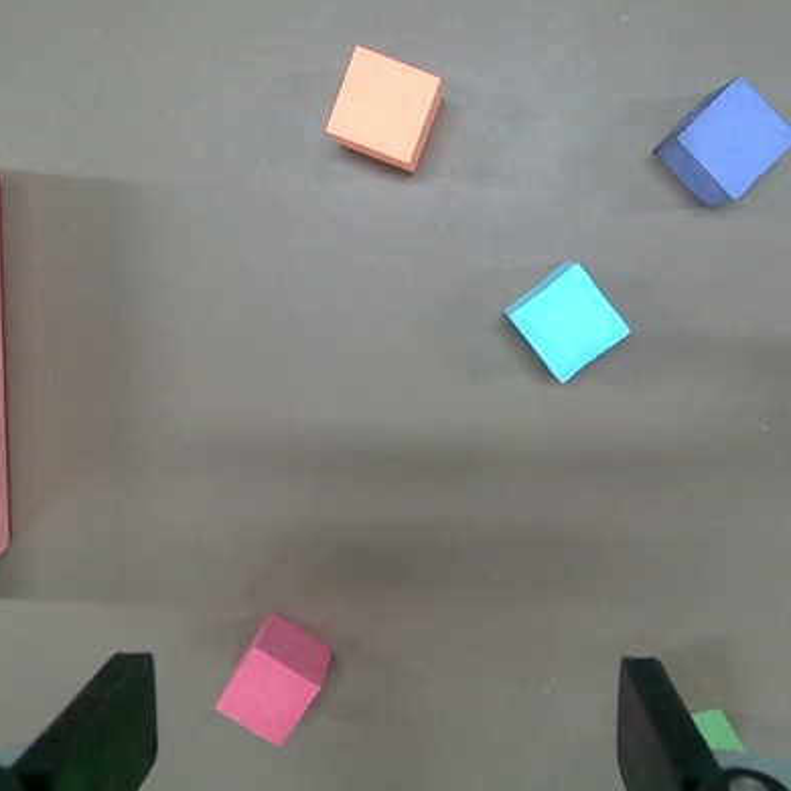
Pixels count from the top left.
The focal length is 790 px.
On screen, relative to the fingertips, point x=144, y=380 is higher.
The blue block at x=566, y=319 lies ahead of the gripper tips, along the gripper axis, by 381mm.
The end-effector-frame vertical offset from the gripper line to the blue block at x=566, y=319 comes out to 69mm up.
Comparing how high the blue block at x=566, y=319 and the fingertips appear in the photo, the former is higher.
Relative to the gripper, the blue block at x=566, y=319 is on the right.
